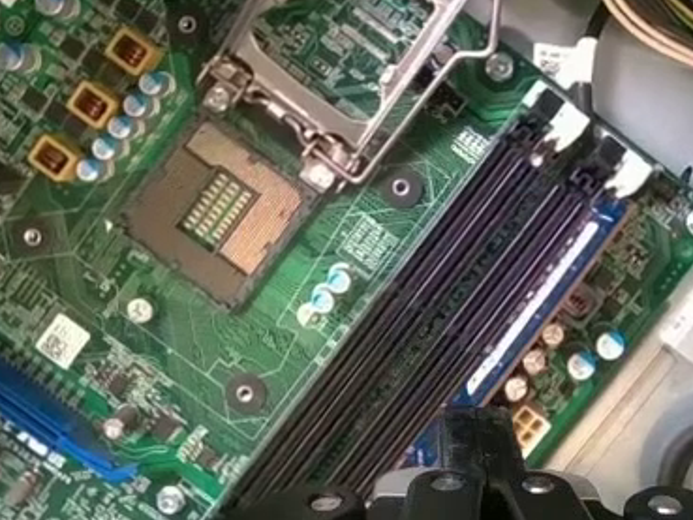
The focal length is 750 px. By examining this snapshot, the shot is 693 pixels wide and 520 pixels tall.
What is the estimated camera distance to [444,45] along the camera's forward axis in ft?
0.625

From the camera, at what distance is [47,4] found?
0.665 feet

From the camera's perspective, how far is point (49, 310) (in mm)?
225

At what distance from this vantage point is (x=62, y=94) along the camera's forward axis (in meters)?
0.216

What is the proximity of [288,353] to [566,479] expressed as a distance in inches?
4.44

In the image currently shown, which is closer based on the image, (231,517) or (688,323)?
(231,517)

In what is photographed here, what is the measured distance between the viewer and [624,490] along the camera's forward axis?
0.766ft

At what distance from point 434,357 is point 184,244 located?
0.077 m

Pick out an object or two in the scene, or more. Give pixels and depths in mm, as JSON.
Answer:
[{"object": "open processor socket", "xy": [226, 203], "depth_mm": 215}]

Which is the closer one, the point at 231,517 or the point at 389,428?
the point at 231,517

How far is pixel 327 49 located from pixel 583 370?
0.377 ft

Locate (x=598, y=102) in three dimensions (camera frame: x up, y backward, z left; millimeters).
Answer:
(46, -210, -74)

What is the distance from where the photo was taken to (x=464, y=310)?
0.680ft

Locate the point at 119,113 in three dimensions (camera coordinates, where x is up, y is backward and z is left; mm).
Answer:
(41, -210, 62)

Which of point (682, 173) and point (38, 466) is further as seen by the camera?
point (38, 466)

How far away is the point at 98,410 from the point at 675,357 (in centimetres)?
17.5

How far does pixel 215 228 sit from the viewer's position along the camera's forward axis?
21.6 centimetres

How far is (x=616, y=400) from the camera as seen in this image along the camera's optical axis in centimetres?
22.4
